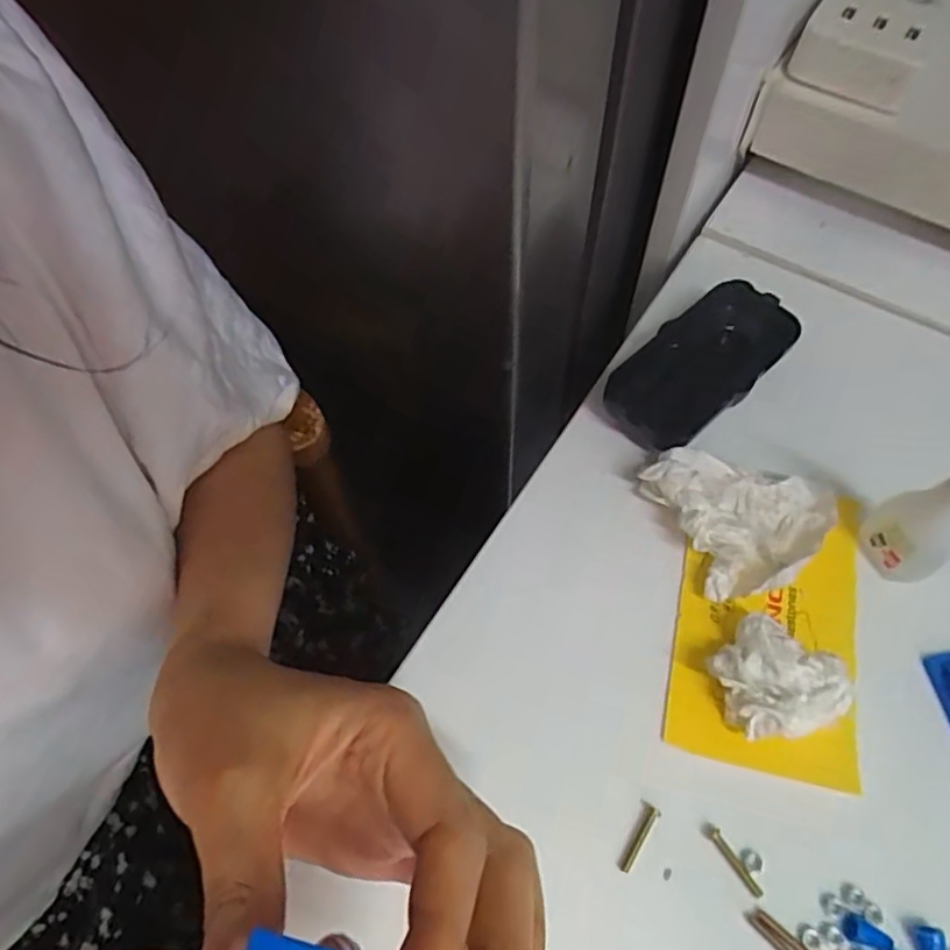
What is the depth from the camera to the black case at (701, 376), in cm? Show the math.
Edges: (624, 434), (774, 295)
Real size parallel to the image plane ~ 10.7 cm
Size in pixels = sqrt((774 - 624)**2 + (434 - 295)**2) = 205 px
Focal length ~ 700 px
Distance = focal length * real size / size in pixels = 700 * 10.7 / 205 = 36.5 cm
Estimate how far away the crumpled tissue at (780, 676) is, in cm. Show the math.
Edges: (711, 676), (851, 677)
Real size parallel to the image plane ~ 5.8 cm
Size in pixels = sqrt((851 - 711)**2 + (677 - 676)**2) = 140 px
Distance = focal length * real size / size in pixels = 700 * 5.8 / 140 = 29.0 cm
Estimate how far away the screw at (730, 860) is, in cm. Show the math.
Edges: (705, 823), (762, 897)
Real size parallel to the image plane ~ 3.6 cm
Size in pixels = sqrt((762 - 705)**2 + (897 - 823)**2) = 93 px
Distance = focal length * real size / size in pixels = 700 * 3.6 / 93 = 27.1 cm
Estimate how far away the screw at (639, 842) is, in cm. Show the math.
Edges: (653, 805), (625, 873)
Real size parallel to the image plane ~ 2.9 cm
Size in pixels = sqrt((653 - 625)**2 + (873 - 805)**2) = 74 px
Distance = focal length * real size / size in pixels = 700 * 2.9 / 74 = 27.4 cm
